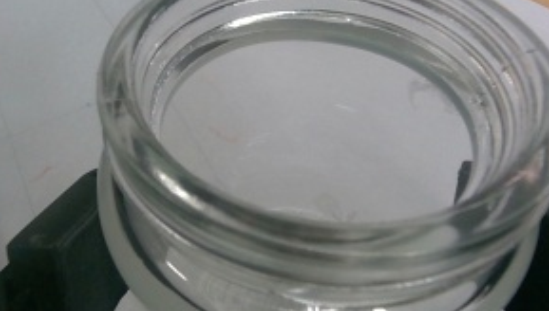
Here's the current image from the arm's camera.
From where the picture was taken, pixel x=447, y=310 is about 7 cm away.
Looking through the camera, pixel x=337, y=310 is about 7 cm away.
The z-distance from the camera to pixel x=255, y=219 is 7 cm.
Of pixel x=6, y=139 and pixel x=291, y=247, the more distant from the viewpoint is pixel x=6, y=139.
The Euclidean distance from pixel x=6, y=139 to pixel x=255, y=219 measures 23 cm.
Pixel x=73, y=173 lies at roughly 23 cm from the camera.
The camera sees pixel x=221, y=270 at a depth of 7 cm.
